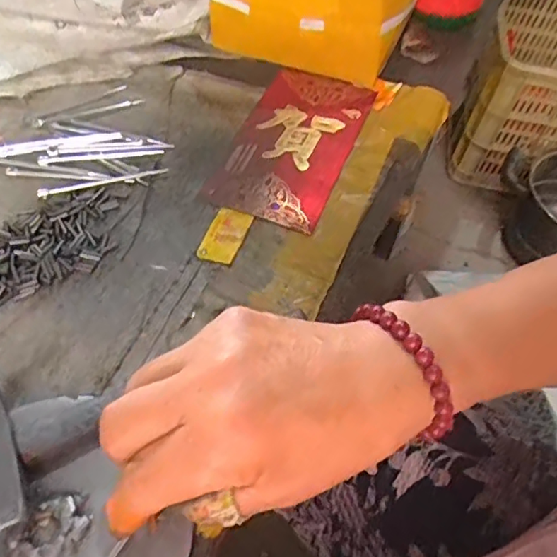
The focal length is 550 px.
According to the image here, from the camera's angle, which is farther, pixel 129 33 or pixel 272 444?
pixel 129 33

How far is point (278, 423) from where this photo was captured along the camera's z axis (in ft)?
0.66

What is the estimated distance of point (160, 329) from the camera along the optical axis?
0.32 meters

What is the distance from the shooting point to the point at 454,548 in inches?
15.54

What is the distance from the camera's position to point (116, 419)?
0.22 metres

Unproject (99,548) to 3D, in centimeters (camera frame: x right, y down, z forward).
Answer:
(-8.1, 12.2, 24.7)

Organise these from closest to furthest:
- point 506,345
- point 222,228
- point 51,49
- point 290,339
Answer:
point 290,339 → point 506,345 → point 222,228 → point 51,49

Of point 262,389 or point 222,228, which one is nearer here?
point 262,389

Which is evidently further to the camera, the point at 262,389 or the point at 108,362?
the point at 108,362

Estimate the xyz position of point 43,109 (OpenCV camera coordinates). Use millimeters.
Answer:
(-188, -136, 437)

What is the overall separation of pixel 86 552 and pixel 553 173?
114.5 centimetres

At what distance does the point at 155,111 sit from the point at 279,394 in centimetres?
31.1

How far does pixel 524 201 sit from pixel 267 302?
2.699 ft

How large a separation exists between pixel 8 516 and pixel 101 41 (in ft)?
1.31

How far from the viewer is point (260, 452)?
0.20 m

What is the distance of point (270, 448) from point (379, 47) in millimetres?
356

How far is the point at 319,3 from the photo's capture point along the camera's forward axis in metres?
0.43

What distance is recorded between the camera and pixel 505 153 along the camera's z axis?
3.799 feet

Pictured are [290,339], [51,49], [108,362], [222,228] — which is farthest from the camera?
[51,49]

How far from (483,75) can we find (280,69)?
0.79 meters

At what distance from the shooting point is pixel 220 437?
197 millimetres

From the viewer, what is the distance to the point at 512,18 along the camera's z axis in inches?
53.83

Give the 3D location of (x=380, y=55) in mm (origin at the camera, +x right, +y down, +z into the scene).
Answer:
(83, -182, 446)
